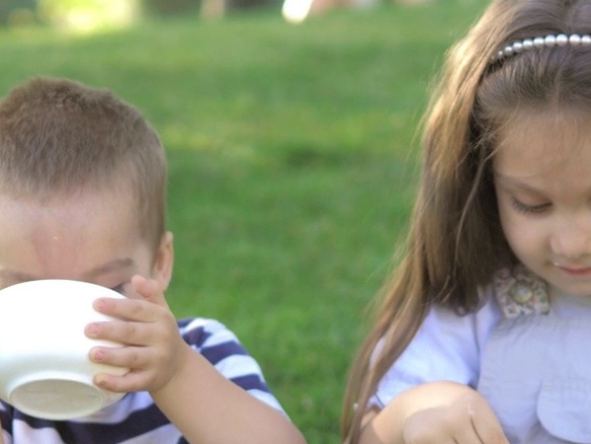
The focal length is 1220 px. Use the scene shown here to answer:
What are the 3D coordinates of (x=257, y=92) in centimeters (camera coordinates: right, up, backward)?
(-21, 72, -689)

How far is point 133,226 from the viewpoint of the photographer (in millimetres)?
2022

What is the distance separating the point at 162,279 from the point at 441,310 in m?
0.50

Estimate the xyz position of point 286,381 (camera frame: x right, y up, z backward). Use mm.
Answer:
(-24, -453, -3480)

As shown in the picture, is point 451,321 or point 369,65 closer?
point 451,321

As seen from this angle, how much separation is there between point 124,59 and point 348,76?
5.34ft

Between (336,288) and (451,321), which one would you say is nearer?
(451,321)

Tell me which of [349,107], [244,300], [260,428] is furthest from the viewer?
[349,107]

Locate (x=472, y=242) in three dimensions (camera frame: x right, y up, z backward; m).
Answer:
(0.31, -0.04, -2.13)

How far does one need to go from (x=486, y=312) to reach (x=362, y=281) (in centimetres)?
214

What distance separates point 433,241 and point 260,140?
13.0 ft

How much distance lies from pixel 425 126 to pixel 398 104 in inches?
167

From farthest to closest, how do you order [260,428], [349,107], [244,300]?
1. [349,107]
2. [244,300]
3. [260,428]

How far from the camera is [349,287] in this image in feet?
14.0

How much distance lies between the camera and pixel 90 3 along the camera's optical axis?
3295 centimetres

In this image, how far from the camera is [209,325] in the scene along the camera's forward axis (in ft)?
7.27

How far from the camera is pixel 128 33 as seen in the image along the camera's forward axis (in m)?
9.11

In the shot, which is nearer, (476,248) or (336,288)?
(476,248)

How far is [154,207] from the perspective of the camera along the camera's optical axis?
2.08 m

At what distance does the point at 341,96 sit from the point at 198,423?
482 centimetres

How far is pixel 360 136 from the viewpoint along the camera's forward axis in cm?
598

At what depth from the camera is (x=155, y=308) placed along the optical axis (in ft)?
5.82

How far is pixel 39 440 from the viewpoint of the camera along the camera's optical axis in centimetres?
207
